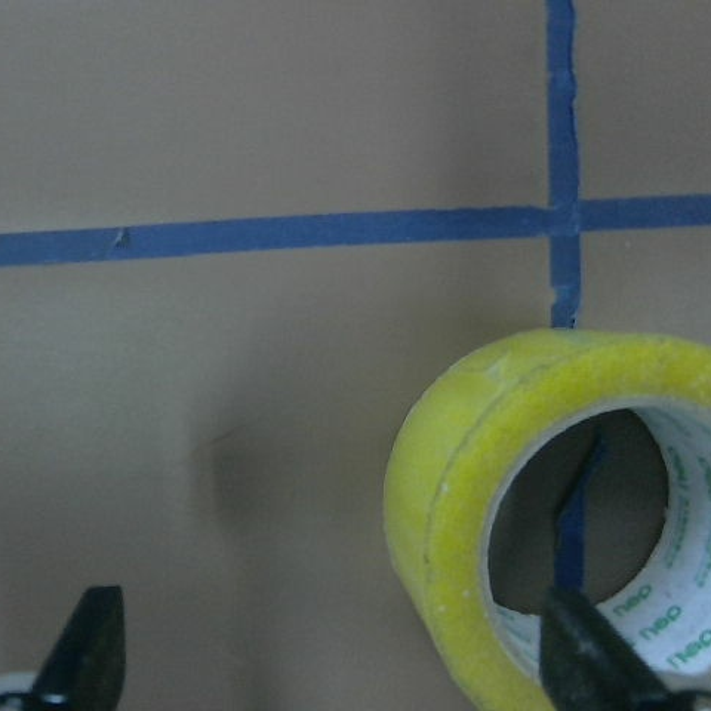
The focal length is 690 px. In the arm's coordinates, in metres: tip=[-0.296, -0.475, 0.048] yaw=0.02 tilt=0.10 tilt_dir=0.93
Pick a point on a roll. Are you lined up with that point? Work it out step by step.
Roll: at (533, 384)
Going straight down, the gripper lands at: (302, 529)
Offset right in the picture ~ 0.056 m
Offset up in the picture ~ 0.049 m
Picture right, in the arm's axes = (cos(yaw), sin(yaw)) = (cos(0.02), sin(0.02)) = (1.000, 0.020)
Picture up, in the arm's axes = (-sin(yaw), cos(yaw)) = (-0.020, 1.000)
Move = offset right * picture right + offset up * picture up = 0.056 * (1.000, 0.020) + 0.049 * (-0.020, 1.000) = (0.055, 0.050) m
New position = tip + move = (-0.296, -0.475) + (0.055, 0.050) = (-0.241, -0.425) m
Length of the move = sqrt(0.055**2 + 0.050**2) = 0.074 m
Lined up (within 0.02 m)? 0.074 >= 0.02, so no
